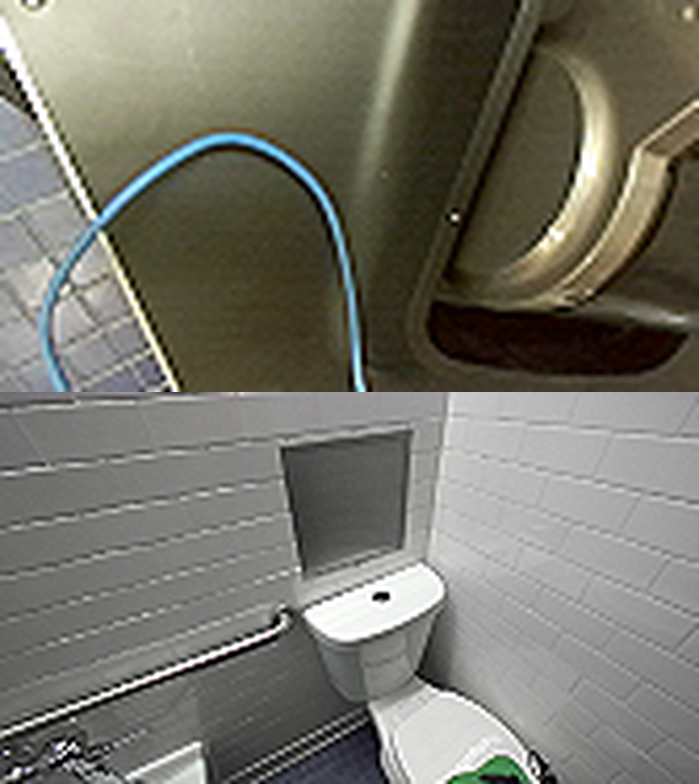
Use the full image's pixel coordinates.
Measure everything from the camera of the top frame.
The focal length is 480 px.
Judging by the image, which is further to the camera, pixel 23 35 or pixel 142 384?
pixel 142 384

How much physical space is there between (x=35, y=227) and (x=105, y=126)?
1.218 ft

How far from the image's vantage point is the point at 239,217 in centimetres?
20.2

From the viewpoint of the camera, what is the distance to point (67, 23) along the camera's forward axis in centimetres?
17.2

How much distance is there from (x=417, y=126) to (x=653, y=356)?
0.738 feet

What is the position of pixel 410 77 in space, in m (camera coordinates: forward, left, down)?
(0.220, -0.028, -0.053)

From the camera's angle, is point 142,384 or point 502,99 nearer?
point 502,99

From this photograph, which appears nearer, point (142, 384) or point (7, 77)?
point (7, 77)

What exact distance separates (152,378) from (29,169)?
0.275m

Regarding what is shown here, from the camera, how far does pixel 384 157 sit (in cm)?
22.3

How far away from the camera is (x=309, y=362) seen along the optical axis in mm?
228

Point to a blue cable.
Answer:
(341,244)

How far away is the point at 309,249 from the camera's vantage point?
0.714ft

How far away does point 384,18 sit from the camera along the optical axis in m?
0.216

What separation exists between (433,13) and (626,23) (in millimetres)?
77

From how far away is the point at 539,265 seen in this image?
0.179 m

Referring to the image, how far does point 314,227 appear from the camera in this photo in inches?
8.54

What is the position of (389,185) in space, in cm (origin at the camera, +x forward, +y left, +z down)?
(22.4, -1.9, -0.5)
